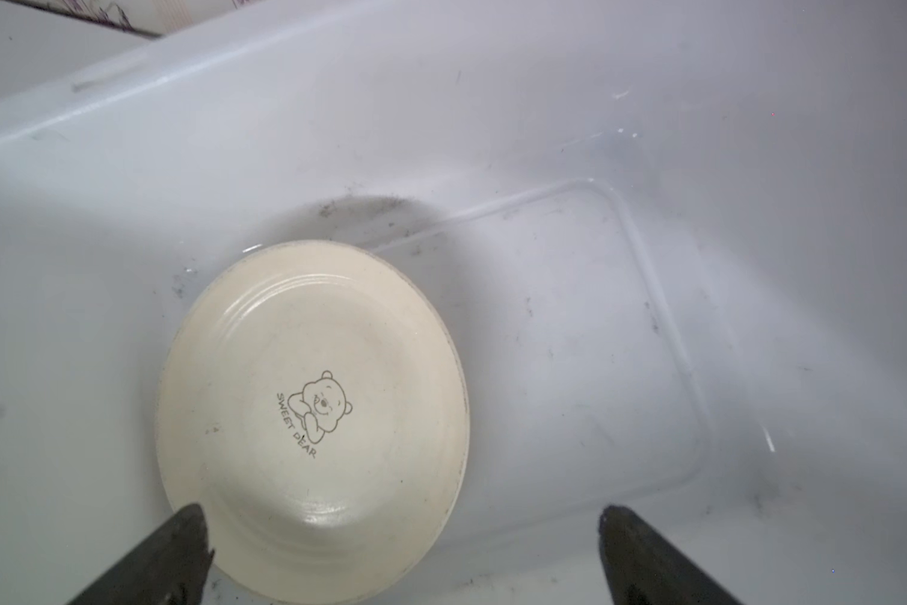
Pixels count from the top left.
If a hook dragged the white plastic bin at column 2, row 200 horizontally until it reached the nearer side edge of the picture, would it move left or right?
Answer: left
Is less or more of the cream bear plate at column 312, row 418 found on the photo's right half than on its left half?
Answer: less
